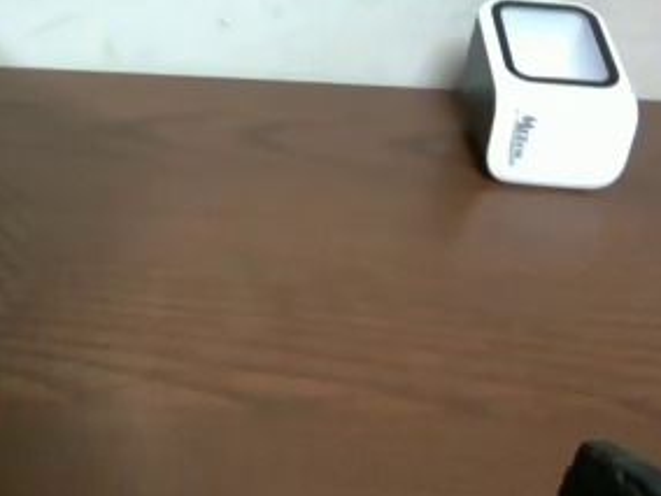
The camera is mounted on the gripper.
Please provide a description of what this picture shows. A white and dark device with a framed window on its top rests near the far edge of a brown wood-grain surface, with a pale area beyond it and a dark object partly visible at the lower right.
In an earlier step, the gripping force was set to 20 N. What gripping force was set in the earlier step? The gripping force was set to 20 N.
Is pixel (329, 217) nearer than 60 cm to the camera or not? True or false? true
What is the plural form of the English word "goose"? The plural form of "goose" is "geese".
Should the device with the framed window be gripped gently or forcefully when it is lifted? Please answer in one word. Gently
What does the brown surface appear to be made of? Wood or wood-look laminate
Which one is more distant from the lens: pixel (494, 371) or the scanner at (557, 94)? Use a full sentence. Between pixel (494, 371) and the scanner at (557, 94), the more distant from the lens is the scanner at (557, 94).
